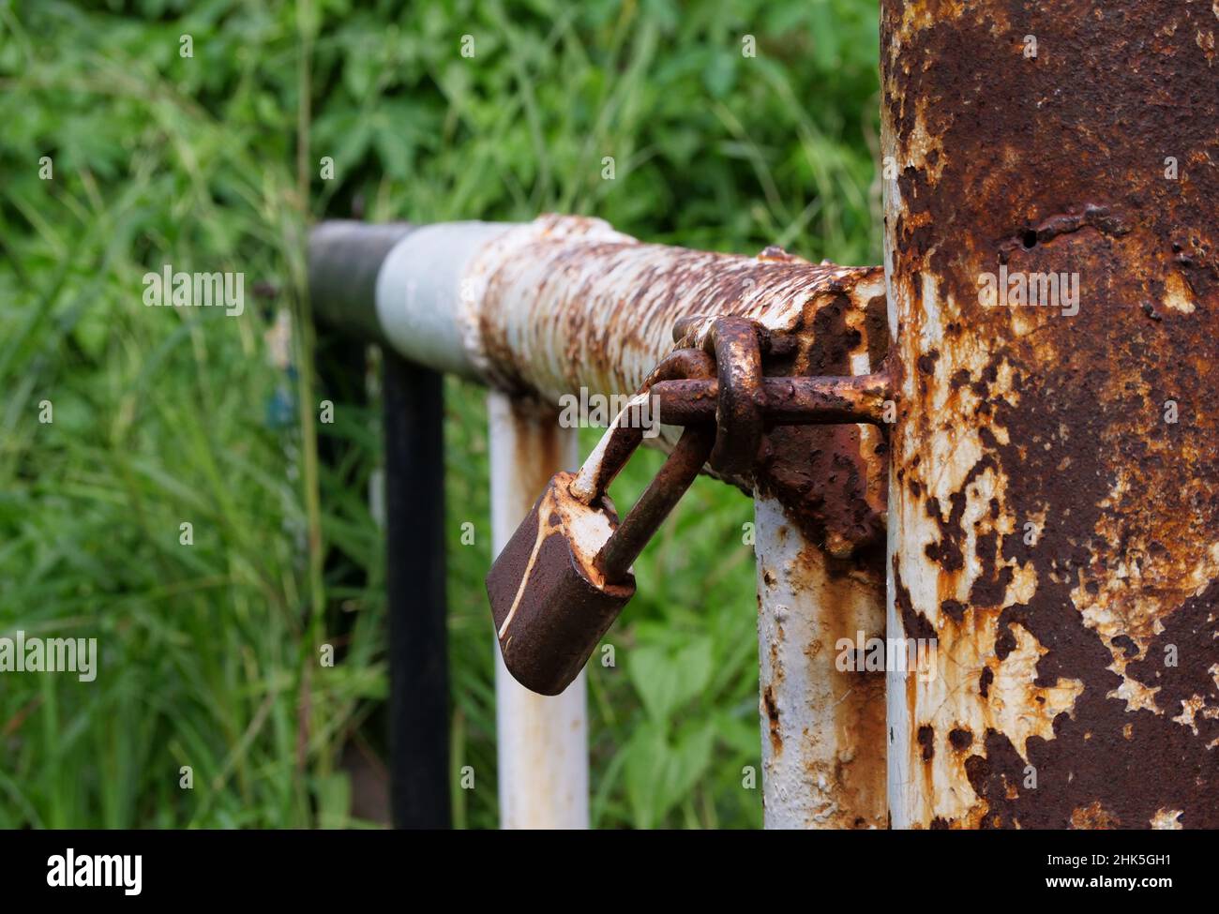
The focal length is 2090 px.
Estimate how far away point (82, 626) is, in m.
1.062
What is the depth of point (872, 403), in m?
0.444
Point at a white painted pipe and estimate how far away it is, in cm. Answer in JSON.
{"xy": [524, 711], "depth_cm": 71.7}
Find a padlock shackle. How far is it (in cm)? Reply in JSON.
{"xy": [634, 433], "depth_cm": 45.7}
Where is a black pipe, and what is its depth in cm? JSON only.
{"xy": [414, 593], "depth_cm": 85.9}
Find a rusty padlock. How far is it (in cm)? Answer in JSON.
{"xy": [586, 547], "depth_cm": 46.2}
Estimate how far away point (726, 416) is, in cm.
43.7
